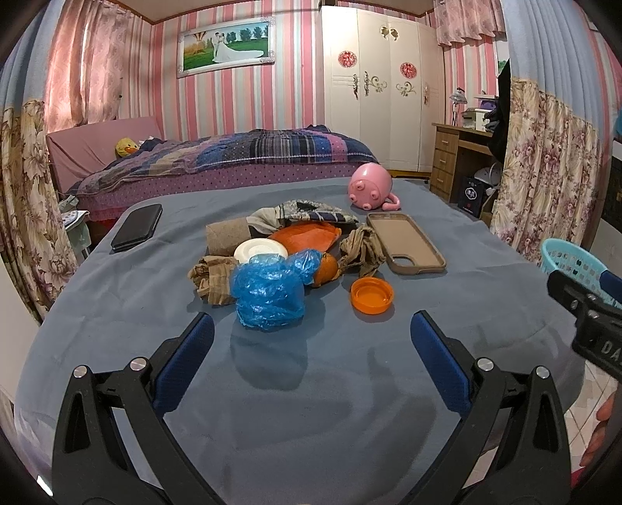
Distance (the spot at 193,96, the spot at 144,105) (centimeters) = 73.2
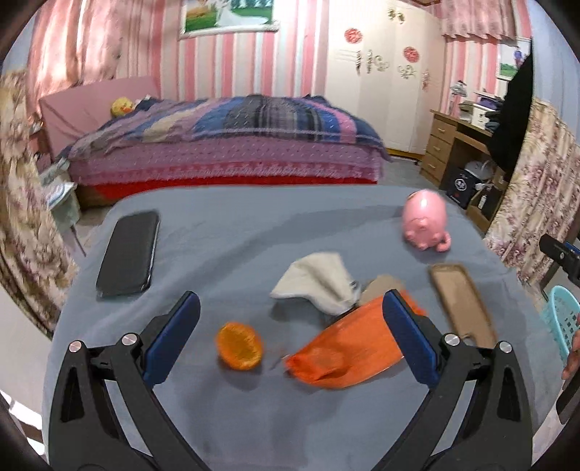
Distance (the spot at 351,128, the spot at 323,66) (centimeters) = 177.9
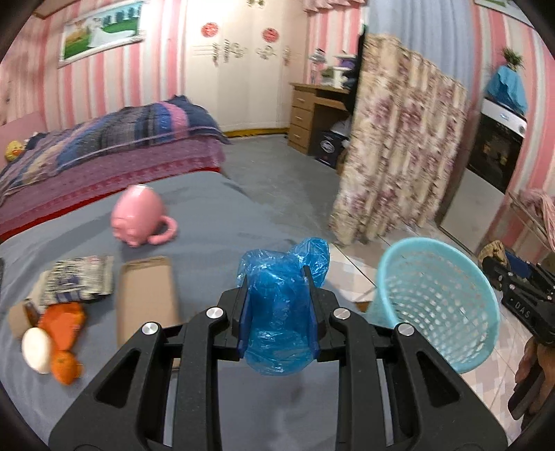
Distance (the spot at 250,54, the spot at 141,298) (centimeters) = 272.3
